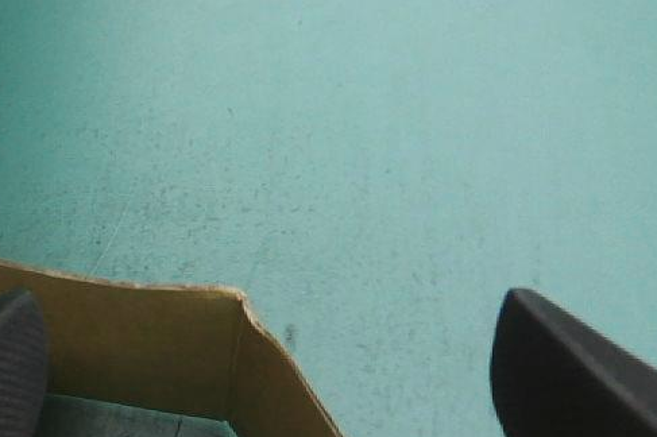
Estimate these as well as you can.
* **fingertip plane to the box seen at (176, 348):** 13 centimetres.
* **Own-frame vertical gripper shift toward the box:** Down.
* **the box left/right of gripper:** Left.
